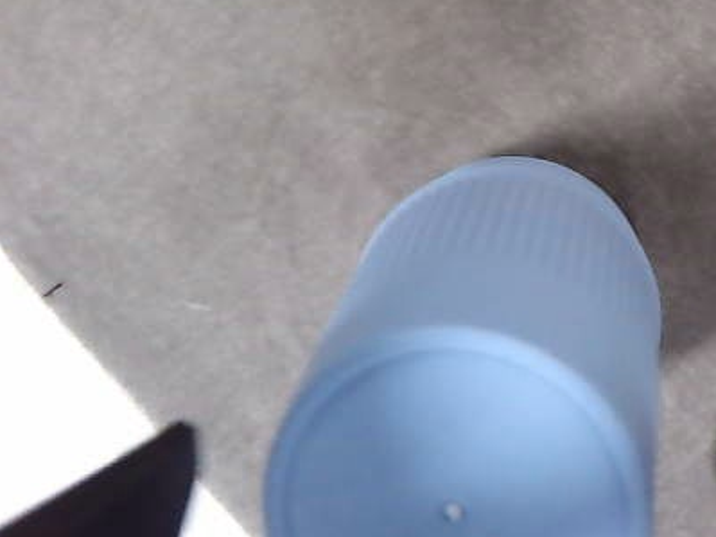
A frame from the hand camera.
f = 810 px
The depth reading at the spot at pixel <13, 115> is 28.3 centimeters.
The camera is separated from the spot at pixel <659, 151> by 23.4 centimeters.
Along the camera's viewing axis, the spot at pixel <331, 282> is 26.8 centimeters out.
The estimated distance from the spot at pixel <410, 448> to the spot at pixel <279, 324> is 16.2 centimeters.
